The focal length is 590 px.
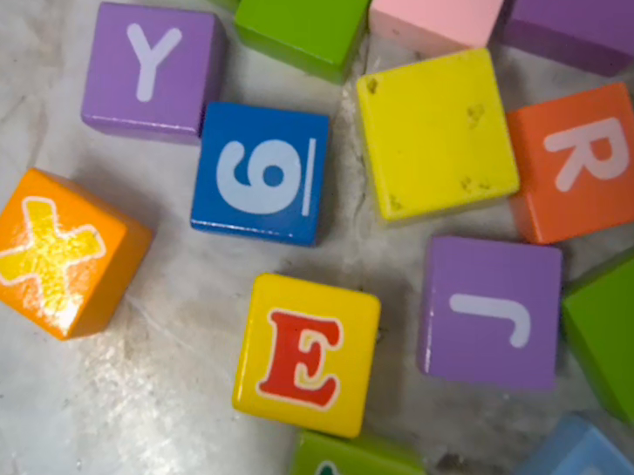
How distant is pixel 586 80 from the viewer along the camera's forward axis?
14.8 centimetres

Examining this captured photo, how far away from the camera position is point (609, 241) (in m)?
0.144

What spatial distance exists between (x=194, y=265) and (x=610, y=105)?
0.106 m

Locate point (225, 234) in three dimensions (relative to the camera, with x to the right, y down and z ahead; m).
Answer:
(-0.022, -0.001, 0.139)

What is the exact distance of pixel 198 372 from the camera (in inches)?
5.89

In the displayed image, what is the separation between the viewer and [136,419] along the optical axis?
150 mm

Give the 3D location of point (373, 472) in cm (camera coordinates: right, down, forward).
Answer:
(1.2, 4.6, 12.7)

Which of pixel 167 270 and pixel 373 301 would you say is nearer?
pixel 373 301

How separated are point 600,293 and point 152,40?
11.7 cm

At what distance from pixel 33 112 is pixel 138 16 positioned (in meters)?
0.041

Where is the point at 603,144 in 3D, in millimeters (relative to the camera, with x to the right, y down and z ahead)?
(65, -20, 132)

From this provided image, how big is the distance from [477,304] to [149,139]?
91 mm

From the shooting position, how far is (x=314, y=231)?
13.5 cm

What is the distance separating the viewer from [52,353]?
15.2cm

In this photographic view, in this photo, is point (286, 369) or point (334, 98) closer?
point (286, 369)

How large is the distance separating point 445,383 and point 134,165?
0.094 meters

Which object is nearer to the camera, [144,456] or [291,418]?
[291,418]

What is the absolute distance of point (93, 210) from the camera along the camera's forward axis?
0.441ft

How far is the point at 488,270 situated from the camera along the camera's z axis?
5.19 inches

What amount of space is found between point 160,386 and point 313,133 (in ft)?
0.231

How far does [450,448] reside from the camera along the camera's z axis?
0.144 meters
